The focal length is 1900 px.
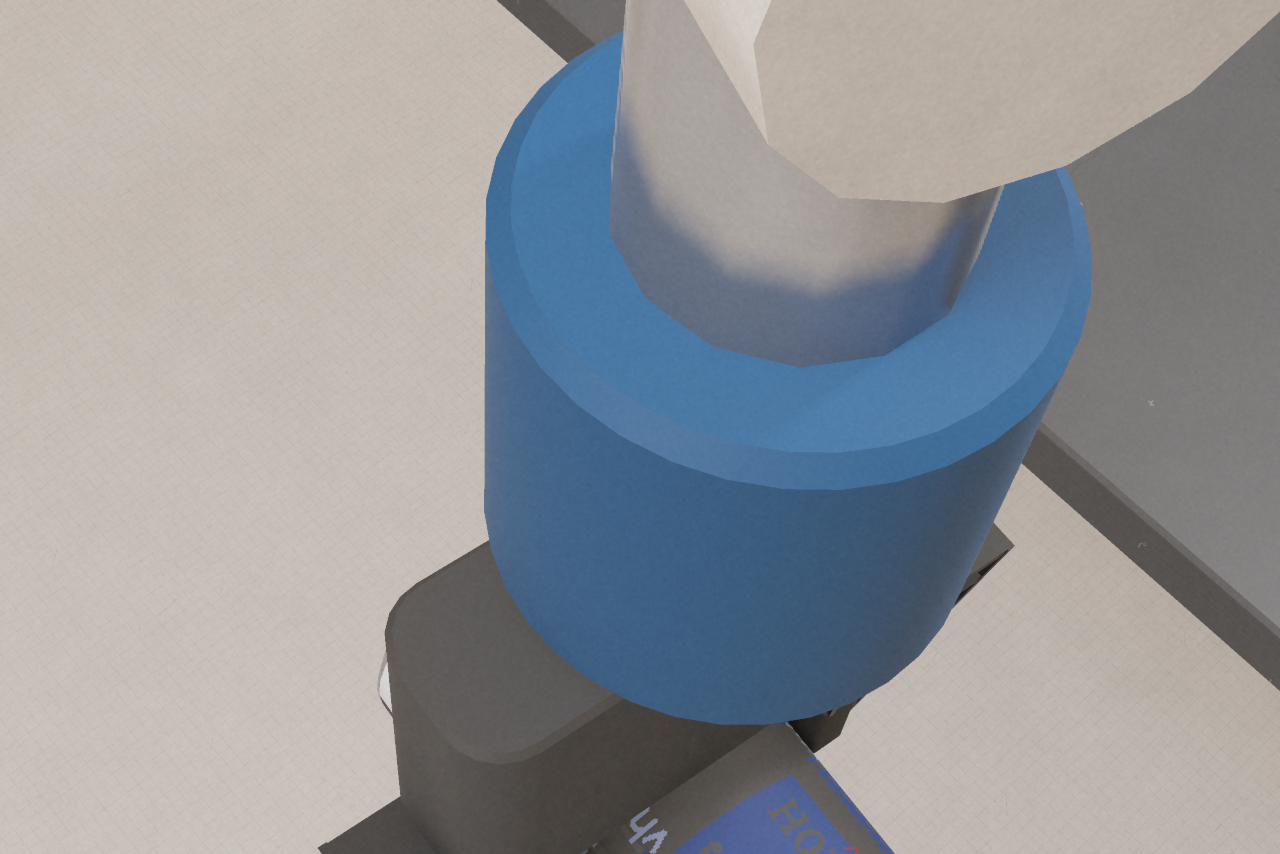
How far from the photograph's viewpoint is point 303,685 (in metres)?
1.573

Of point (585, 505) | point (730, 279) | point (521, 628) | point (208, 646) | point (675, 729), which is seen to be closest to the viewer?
point (730, 279)

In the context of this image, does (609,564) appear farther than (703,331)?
Yes

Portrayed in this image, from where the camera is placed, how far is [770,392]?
212 millimetres

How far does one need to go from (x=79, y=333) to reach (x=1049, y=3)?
5.533 ft

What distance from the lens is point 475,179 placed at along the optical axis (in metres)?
1.869

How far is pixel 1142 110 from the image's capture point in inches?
6.90

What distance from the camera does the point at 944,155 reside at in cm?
16.8

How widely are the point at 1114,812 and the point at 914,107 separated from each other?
58.05 inches

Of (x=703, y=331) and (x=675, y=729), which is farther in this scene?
(x=675, y=729)

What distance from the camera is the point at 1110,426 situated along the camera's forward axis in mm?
712

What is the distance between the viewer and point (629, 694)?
10.40 inches

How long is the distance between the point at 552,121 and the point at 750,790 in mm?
177

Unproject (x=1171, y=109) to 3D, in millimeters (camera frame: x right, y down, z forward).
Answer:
(223, -133, 799)

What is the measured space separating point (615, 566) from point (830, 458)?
0.128ft

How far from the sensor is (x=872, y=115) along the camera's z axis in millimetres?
159

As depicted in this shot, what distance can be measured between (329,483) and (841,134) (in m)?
1.548

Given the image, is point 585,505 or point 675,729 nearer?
point 585,505

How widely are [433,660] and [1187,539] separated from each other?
0.475 meters

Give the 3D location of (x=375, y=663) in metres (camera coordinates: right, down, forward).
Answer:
(-0.221, 0.197, 1.587)

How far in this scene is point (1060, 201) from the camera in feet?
0.755

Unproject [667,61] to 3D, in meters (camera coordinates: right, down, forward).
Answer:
(0.003, -0.036, 0.187)

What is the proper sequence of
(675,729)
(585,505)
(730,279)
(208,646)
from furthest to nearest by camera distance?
(208,646)
(675,729)
(585,505)
(730,279)
